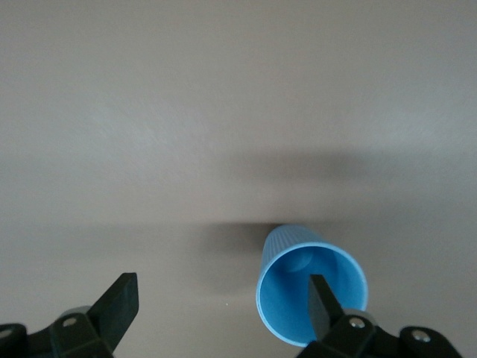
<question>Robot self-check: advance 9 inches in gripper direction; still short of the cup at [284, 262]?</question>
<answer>no</answer>
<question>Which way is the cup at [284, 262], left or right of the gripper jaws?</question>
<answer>right</answer>
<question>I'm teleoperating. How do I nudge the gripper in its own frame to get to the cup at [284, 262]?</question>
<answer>right: 2.2 inches, down: 1.4 inches, forward: 5.5 inches</answer>
